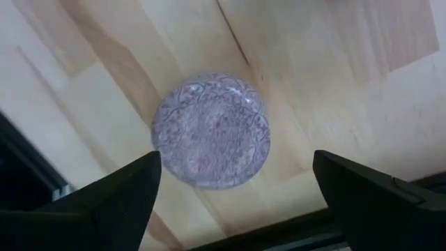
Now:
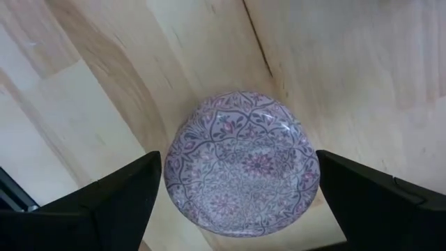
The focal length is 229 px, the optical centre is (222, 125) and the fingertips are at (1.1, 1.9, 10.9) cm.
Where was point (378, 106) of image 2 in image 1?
[339, 84]
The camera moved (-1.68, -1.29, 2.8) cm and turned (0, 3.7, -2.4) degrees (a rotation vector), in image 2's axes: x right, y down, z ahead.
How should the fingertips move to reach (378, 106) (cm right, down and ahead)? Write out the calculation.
Match in image 1: (339, 84)
Lens distortion: small
With the camera's turn undone = (339, 84) rotated by (0, -3.7, 2.4) degrees = (322, 90)
Disparity in x = 322 - 378 = -56 px
Pixels from centre = 322 - 222 = 100 px
Depth = (focal length * move right - pixels from centre * move ahead) / disparity = (229 * (-1.68) - 100 * 2.8) / (-56) = (-384.72 - 280) / (-56) = -664.72 / (-56) = 11.9 cm
Right of the camera = (x - centre x) * depth / focal length = (378 - 222) * 11.9 / 229 = 8.1 cm
Down from the camera = (y - centre y) * depth / focal length = (106 - 125) * 11.9 / 229 = -1.0 cm
Offset = (right, down, depth) - fingertips = (8.1, -1.0, 11.9) - (1.1, 1.9, 10.9) = (7.0, -2.9, 1.0) cm
Between the fingers? no
